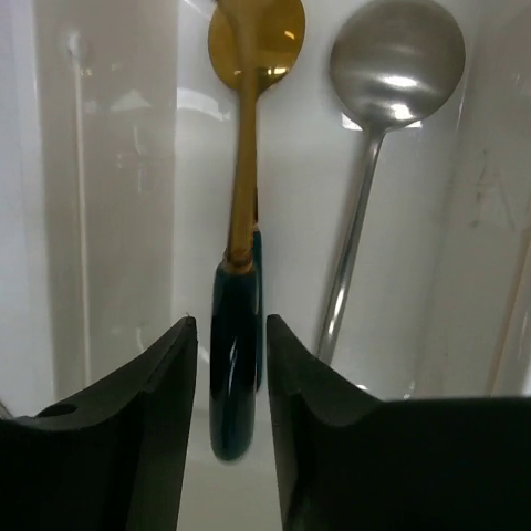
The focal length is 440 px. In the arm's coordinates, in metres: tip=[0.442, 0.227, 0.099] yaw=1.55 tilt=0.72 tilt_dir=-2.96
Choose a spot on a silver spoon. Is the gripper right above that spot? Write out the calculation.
Silver spoon: pixel (397, 55)
Where the gripper would land: (233, 322)
Gap right in the picture ≈ 0.056 m
Gap up in the picture ≈ 0.094 m
Picture right, in the arm's axes = (cos(yaw), sin(yaw)) = (cos(1.55), sin(1.55)) = (0.021, 1.000)
Picture up, in the arm's axes = (-sin(yaw), cos(yaw)) = (-1.000, 0.021)
Move = gap right * picture right + gap up * picture up = 0.056 * (0.021, 1.000) + 0.094 * (-1.000, 0.021) = (-0.093, 0.058) m
New position = tip + move = (0.442, 0.227) + (-0.093, 0.058) = (0.349, 0.285) m
Distance to move = sqrt((-0.093)^2 + 0.058^2) = 0.110 m
Lined up (within 0.02 m)? 0.110 >= 0.02, so no
